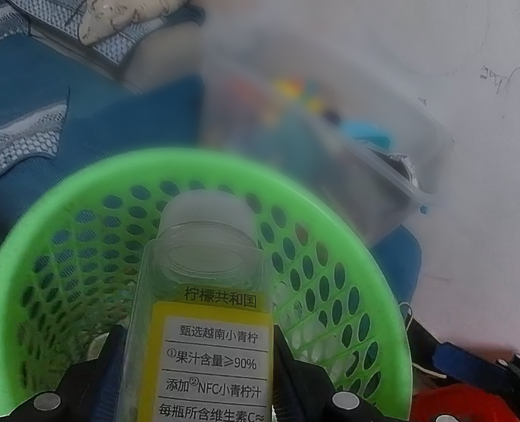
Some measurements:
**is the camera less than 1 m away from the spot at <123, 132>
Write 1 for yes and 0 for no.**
1

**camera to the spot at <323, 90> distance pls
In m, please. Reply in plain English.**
The estimated depth of the spot at <323, 90> from the camera is 0.772 m.

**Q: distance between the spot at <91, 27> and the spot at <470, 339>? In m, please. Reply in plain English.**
The distance of the spot at <91, 27> from the spot at <470, 339> is about 1.275 m.

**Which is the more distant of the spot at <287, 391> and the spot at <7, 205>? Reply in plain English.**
Comparing the spot at <287, 391> with the spot at <7, 205>, the object at greater depth is the spot at <7, 205>.

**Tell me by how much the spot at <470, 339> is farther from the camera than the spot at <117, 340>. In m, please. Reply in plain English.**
The spot at <470, 339> sits deeper in the scene than the spot at <117, 340>, by 0.766 m.

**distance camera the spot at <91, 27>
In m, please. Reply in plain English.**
Seen from the camera, the spot at <91, 27> lies at a depth of 0.691 m.

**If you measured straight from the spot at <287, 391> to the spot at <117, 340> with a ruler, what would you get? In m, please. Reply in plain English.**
The direct distance between the spot at <287, 391> and the spot at <117, 340> works out to 0.053 m.

